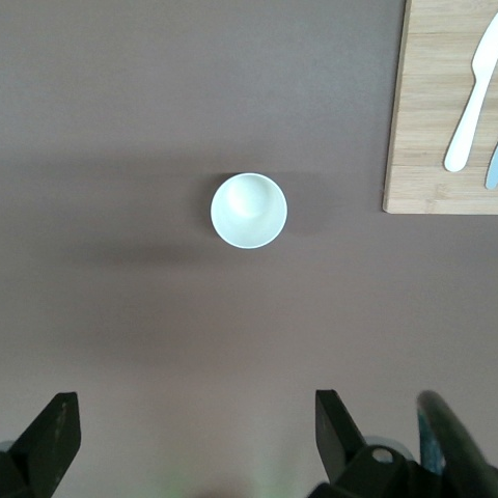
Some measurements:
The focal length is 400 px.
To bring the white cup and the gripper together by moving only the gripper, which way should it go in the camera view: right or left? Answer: right
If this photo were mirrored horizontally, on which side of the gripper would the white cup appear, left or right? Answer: left
